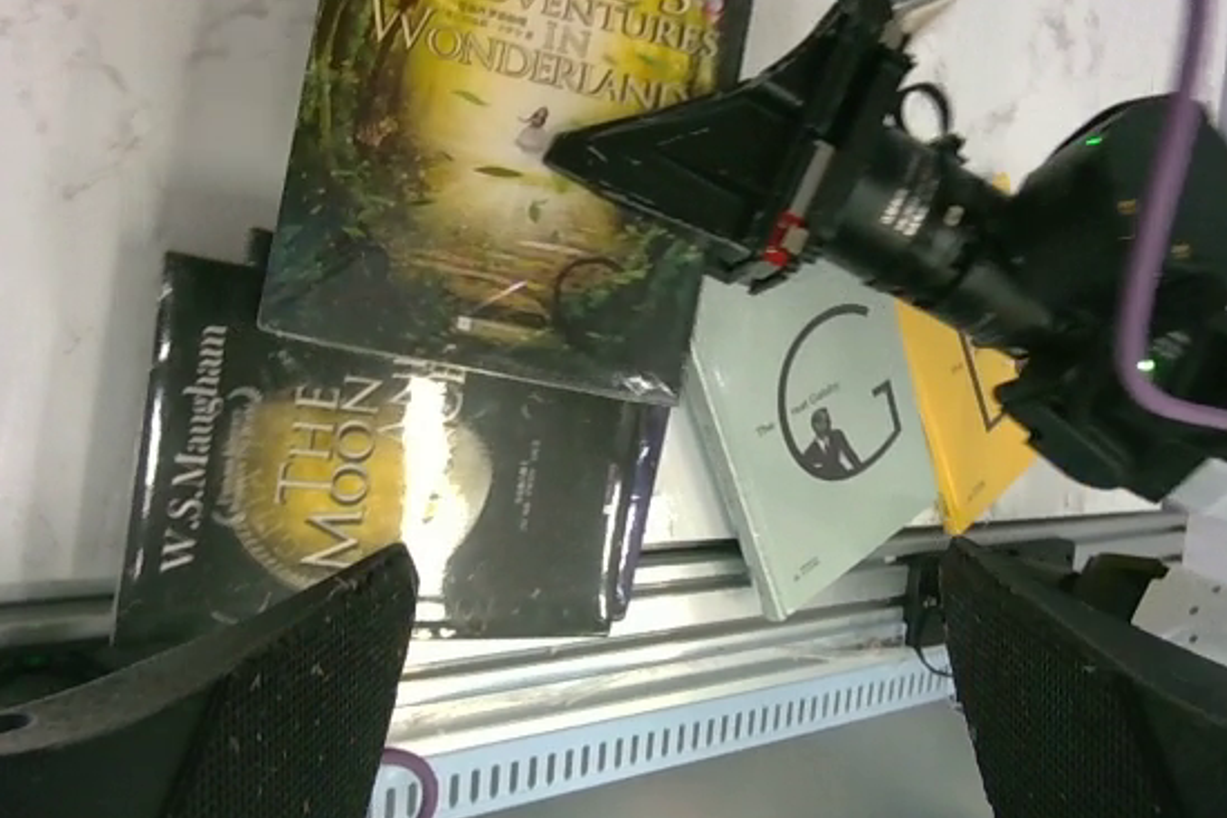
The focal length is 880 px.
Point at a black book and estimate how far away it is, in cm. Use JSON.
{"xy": [296, 459], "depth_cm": 35.2}
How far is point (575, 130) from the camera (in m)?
0.321
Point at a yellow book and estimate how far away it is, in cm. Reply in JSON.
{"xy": [980, 452], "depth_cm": 63.8}
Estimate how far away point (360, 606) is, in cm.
12.0
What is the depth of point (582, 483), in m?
0.429
